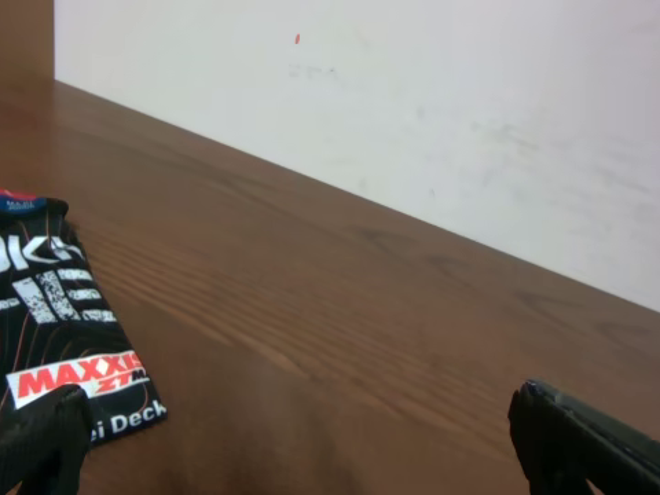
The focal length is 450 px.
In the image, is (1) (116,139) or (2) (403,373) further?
(1) (116,139)

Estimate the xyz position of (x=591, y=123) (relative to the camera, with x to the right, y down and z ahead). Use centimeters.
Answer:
(29.9, -14.3, 52.7)

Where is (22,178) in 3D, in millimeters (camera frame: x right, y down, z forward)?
(-303, -68, 419)

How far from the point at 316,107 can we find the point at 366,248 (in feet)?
0.677

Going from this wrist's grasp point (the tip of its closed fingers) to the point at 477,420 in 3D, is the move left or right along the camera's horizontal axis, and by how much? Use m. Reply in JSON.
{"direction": "right", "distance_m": 0.119}

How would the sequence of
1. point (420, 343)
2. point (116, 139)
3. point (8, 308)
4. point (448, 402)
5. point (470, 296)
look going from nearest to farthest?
point (8, 308)
point (448, 402)
point (420, 343)
point (470, 296)
point (116, 139)

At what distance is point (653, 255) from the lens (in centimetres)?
58.0

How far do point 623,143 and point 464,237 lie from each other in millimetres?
209

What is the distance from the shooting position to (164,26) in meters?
0.584

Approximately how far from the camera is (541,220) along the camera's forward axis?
23.24 inches

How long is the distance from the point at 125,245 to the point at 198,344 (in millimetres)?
129

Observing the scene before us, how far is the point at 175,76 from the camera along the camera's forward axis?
0.610 metres

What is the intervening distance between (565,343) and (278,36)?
19.19 inches

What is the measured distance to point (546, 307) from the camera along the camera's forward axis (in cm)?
53.0

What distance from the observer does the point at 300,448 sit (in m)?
0.276

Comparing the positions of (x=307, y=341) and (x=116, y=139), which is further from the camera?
(x=116, y=139)

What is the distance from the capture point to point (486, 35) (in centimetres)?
51.2

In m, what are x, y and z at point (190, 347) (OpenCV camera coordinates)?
(-0.100, 0.071, 0.314)

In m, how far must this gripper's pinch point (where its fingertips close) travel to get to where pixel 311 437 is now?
0.210

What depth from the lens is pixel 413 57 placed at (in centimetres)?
53.7

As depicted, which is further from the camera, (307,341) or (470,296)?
(470,296)

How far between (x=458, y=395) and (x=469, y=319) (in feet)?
0.372

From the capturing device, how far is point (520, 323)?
1.585ft

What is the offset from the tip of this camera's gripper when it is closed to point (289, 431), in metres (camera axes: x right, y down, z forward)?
(-0.019, 0.084, 0.190)

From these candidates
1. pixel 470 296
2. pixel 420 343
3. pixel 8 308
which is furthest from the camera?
pixel 470 296

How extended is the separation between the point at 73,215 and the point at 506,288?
47.2cm

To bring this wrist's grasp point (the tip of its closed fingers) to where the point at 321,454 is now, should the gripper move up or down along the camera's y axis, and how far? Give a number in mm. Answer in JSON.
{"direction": "down", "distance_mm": 95}
